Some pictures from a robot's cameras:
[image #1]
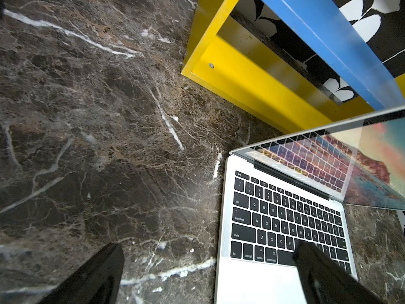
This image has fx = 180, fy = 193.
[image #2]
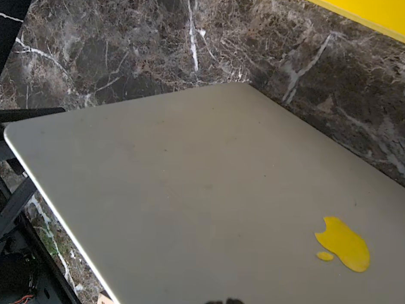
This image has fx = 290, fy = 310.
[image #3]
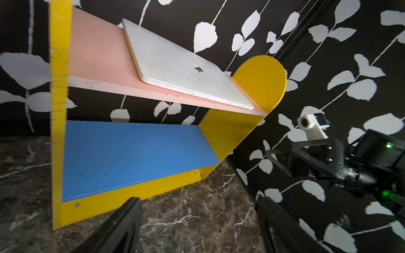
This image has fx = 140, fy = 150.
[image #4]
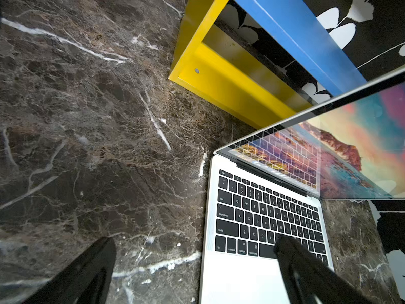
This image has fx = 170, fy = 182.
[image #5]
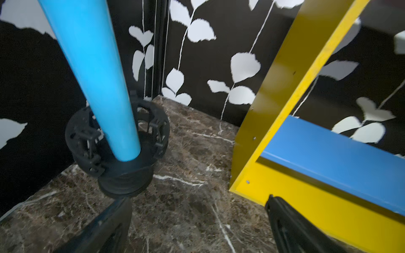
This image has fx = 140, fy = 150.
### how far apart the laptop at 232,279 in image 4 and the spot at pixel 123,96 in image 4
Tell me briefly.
My estimate is 9.9 inches.

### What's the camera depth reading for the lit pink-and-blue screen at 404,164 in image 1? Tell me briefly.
It's roughly 7.1 inches from the lens.

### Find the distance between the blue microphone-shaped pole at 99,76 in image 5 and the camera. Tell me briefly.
It's 4.3 inches away.

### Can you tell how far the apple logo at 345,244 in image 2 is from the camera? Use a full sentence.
The camera is 5.5 inches from the apple logo at 345,244 in image 2.

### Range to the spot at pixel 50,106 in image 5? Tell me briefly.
Roughly 10.5 inches.

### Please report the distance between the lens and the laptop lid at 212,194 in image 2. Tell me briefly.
Maybe 5.5 inches.

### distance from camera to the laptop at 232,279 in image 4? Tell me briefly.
Around 8.4 inches.

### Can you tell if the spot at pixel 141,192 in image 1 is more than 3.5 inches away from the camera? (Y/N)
Y

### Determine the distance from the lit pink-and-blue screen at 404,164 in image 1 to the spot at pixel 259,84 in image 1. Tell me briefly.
Roughly 9.4 inches.

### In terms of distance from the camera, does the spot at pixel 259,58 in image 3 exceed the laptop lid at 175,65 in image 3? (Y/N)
Y

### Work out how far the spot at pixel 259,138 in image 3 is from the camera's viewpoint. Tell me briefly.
Maybe 33.2 inches.

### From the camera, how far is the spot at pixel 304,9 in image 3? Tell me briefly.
Looks like 25.6 inches.

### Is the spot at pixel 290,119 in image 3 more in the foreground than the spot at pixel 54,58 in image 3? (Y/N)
N

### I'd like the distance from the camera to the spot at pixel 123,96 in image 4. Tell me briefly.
It's about 8.3 inches away.

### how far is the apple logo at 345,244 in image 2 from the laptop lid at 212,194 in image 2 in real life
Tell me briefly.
It comes to 2.8 inches.

